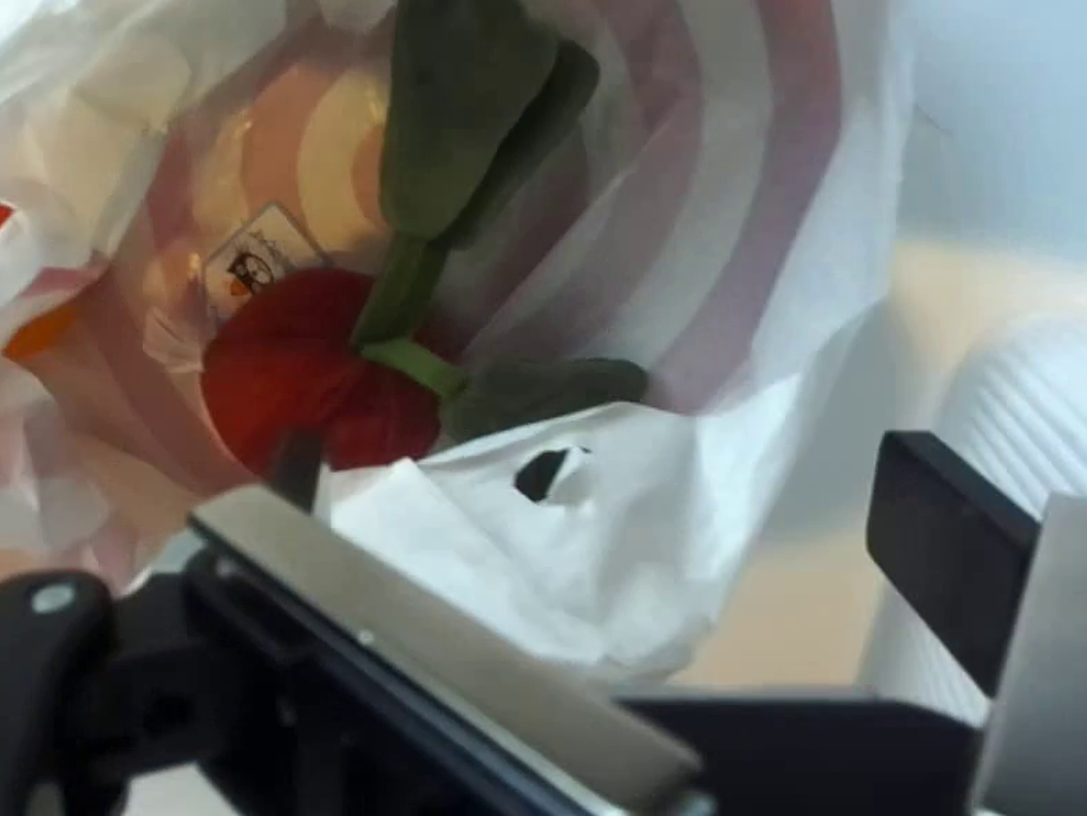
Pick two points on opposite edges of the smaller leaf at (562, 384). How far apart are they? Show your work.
Real size ≈ 6.7 cm
Endpoints: (445, 411), (639, 367)
Size in pixels = √((639 − 445)² + (411 − 367)²) = 199 px
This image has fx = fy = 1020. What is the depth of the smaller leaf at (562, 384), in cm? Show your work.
Depth = focal length × real size ÷ size in pixels = 1020 × 6.7 ÷ 199 = 34.3 cm
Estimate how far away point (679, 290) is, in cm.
34.3
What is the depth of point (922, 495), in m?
0.147
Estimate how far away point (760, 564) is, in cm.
35.9
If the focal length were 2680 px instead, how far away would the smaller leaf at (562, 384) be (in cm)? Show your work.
Depth = focal length × real size ÷ size in pixels = 2680 × 6.7 ÷ 199 = 90.2 cm
